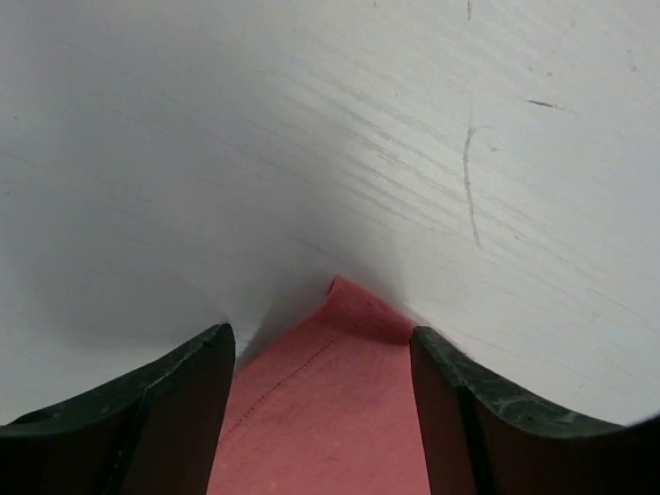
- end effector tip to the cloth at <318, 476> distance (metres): 0.07
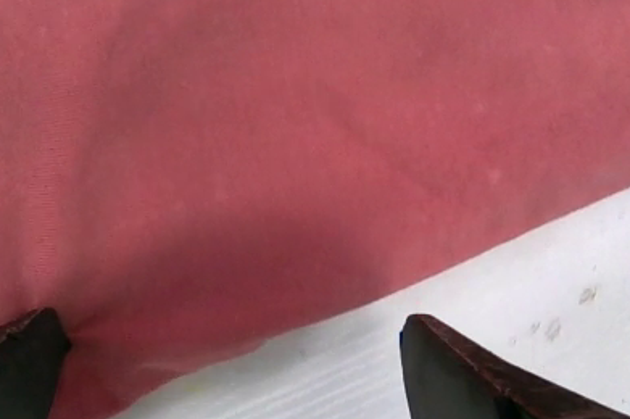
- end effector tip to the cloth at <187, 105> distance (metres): 0.05
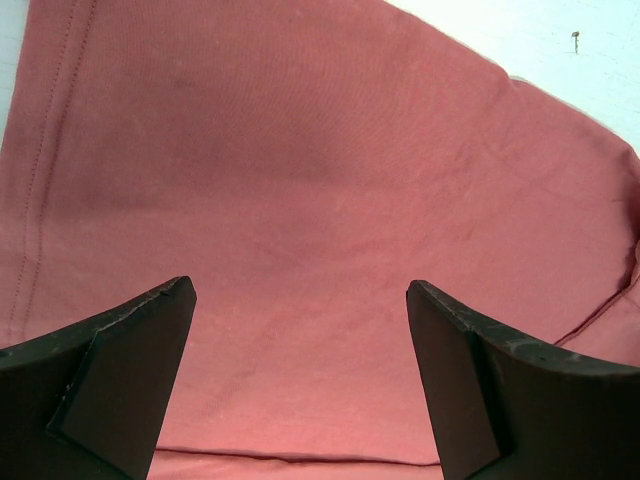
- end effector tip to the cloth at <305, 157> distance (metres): 0.07
